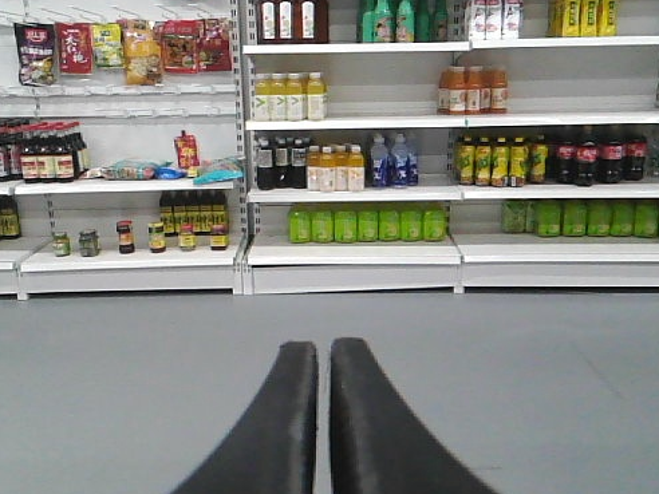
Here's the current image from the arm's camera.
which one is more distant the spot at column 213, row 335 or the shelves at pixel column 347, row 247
The shelves at pixel column 347, row 247.

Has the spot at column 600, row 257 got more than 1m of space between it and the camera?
Yep.

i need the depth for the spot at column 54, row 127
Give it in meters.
2.771m.

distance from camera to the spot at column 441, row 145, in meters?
2.903m.

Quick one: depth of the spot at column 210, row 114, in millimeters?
2885mm.

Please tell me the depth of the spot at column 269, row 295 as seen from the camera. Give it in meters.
2.734m.

